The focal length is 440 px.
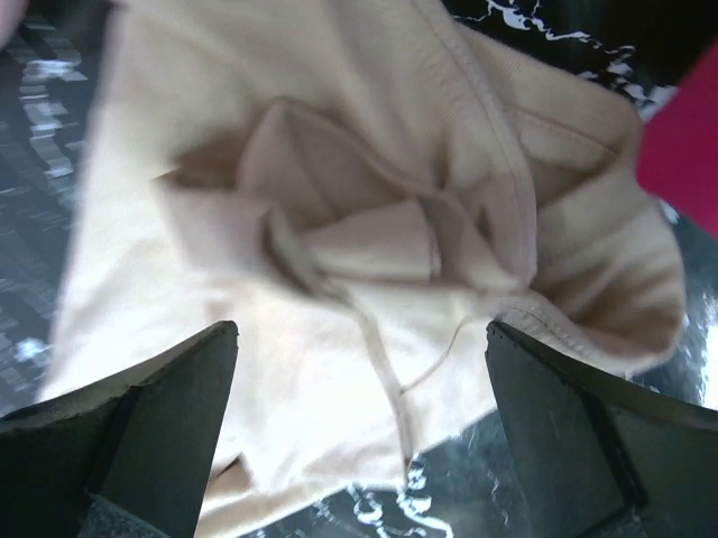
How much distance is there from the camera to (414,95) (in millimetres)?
128

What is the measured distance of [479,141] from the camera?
13.0 cm

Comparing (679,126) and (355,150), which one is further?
(355,150)

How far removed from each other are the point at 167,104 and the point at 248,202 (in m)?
0.042

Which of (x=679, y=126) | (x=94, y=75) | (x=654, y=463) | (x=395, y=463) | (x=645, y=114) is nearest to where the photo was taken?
(x=654, y=463)

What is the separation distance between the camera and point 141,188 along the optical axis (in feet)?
0.547

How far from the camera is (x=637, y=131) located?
121 mm

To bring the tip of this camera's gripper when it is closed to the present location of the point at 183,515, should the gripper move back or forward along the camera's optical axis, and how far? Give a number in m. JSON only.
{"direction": "back", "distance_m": 0.043}

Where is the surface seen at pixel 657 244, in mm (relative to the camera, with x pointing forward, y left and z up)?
(137, -93, 9)

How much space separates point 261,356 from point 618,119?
15.9cm

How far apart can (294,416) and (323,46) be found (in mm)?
157

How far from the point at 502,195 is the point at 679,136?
5.3 cm

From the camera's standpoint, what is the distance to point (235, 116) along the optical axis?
0.471 ft

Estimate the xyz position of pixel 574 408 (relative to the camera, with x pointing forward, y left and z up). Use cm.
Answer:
(8.6, -4.2, -2.7)

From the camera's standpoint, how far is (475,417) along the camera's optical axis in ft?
0.621

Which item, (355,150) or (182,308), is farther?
(182,308)

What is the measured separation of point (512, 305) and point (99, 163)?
0.159 m

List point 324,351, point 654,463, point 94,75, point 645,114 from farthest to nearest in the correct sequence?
point 324,351 → point 94,75 → point 645,114 → point 654,463

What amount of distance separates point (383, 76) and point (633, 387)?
102 mm

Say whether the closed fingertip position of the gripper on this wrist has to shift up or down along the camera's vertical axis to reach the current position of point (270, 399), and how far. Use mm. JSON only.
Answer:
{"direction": "down", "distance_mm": 40}

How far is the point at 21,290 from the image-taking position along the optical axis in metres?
0.225

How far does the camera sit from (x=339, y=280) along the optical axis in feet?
0.495

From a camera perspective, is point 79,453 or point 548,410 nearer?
point 79,453

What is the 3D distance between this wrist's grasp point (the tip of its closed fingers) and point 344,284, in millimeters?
17

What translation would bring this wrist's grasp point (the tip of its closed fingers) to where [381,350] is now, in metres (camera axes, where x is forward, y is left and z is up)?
(0.021, -0.009, -0.010)

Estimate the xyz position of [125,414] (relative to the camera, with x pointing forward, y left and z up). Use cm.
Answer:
(8.0, 4.4, -2.6)

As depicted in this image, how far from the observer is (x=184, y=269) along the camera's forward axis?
180 millimetres
